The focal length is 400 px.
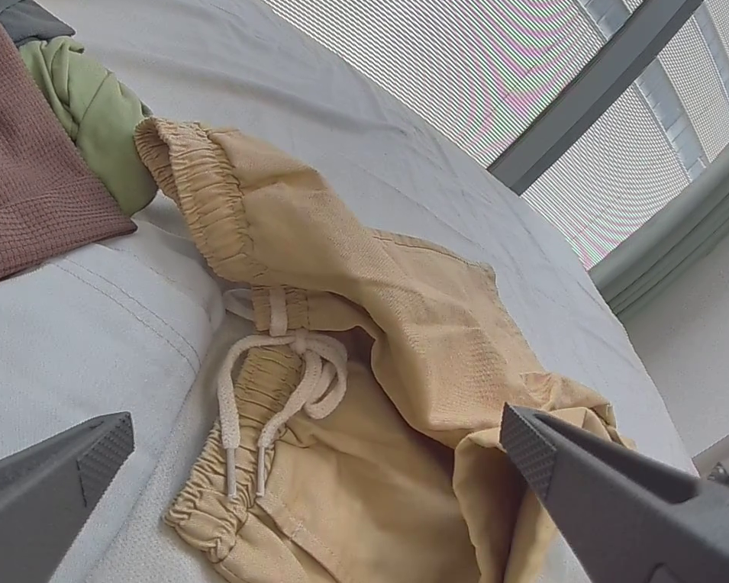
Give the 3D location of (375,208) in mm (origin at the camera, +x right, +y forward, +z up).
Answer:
(13, 428, 90)

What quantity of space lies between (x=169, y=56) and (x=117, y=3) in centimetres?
11.2

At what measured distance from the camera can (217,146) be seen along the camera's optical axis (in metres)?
0.181

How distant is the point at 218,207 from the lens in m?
0.173

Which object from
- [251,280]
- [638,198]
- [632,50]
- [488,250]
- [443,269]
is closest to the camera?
[251,280]

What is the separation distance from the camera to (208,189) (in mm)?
171

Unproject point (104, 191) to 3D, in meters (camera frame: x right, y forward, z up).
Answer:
(-0.127, 0.163, 0.046)

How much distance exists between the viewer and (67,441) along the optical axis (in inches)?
2.64

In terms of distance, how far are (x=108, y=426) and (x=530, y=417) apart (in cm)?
10.2

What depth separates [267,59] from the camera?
1.647 ft

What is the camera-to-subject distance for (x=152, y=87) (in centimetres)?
27.6

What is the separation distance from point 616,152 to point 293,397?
1660 mm

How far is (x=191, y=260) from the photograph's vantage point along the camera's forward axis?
0.624 ft

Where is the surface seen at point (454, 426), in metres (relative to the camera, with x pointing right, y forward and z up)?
(0.047, 0.204, -0.070)

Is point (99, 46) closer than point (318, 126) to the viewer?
Yes

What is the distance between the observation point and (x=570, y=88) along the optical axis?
1.245m

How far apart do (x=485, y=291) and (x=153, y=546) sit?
0.445m

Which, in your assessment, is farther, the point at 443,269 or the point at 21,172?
the point at 443,269

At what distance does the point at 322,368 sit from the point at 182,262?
90mm

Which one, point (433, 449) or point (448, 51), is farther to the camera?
point (448, 51)

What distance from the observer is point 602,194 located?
150.0 cm

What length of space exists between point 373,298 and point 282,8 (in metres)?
1.117

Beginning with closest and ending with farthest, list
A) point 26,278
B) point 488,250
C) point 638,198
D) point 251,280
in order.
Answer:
point 26,278 < point 251,280 < point 488,250 < point 638,198
